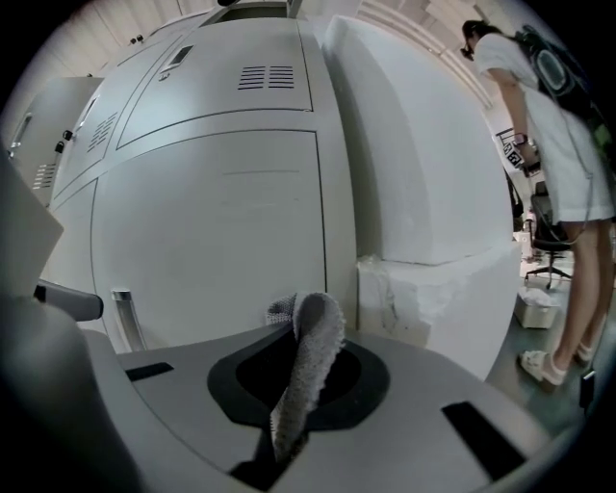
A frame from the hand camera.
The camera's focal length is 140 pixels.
[request] How far does the surface at (361,322) sit from the surface at (302,192)?
[reply] Looks like 126 mm.
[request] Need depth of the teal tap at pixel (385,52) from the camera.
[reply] I'd need a view that shows the teal tap, and this one doesn't.
[request] distance camera the white pillar at pixel (424,172)
[reply] I'd say 86 mm.
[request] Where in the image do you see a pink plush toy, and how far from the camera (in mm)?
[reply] I can't answer that: there isn't a pink plush toy in the photo.
